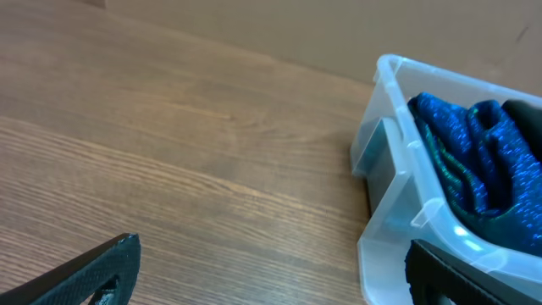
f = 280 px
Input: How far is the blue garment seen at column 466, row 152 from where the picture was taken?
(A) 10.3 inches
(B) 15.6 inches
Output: (A) 10.3 inches
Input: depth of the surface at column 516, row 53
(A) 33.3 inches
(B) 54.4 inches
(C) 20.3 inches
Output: (C) 20.3 inches
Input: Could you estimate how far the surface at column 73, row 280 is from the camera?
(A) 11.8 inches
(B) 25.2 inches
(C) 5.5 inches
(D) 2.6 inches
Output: (D) 2.6 inches
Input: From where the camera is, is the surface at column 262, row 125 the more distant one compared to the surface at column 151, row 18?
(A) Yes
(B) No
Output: (B) No
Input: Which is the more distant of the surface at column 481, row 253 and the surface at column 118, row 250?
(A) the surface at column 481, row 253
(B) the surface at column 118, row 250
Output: (A) the surface at column 481, row 253
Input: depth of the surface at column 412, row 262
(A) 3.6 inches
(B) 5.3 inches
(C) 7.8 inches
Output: (A) 3.6 inches
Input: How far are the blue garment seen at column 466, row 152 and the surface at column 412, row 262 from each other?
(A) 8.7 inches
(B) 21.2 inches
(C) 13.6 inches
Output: (A) 8.7 inches
